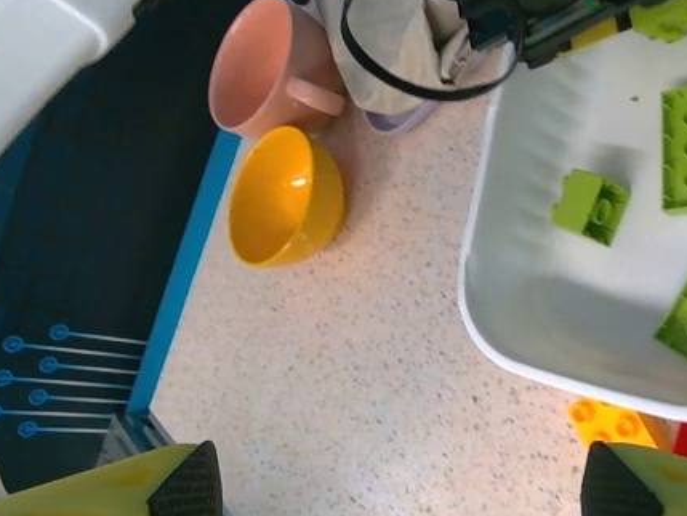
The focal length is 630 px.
For this image, determine the depth of the spot at [215, 197]. (in centimeters)
Answer: 69.1 centimetres.
For this image, determine the depth of the spot at [202, 196]. (in centimeters)
Answer: 71.4 centimetres.
For this image, determine the depth of the spot at [327, 354]. (in centimeters)
Answer: 48.3 centimetres.
For this image, determine the depth of the spot at [353, 20]. (in centimeters)
Answer: 49.4 centimetres.
